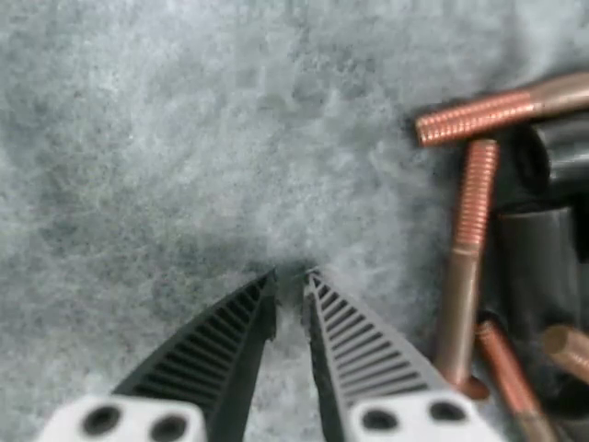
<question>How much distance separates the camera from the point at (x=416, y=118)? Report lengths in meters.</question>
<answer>0.111</answer>
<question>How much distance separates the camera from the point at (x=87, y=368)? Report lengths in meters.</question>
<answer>0.134</answer>
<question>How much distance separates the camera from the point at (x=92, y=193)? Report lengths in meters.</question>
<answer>0.125</answer>
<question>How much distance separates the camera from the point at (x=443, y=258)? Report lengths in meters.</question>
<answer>0.116</answer>
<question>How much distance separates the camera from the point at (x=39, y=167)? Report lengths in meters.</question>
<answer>0.125</answer>
